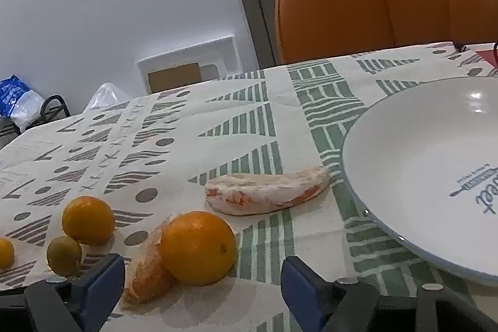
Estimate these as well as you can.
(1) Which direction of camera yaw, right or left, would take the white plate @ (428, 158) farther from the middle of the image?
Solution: left
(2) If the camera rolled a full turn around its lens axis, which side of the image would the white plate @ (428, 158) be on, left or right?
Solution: right
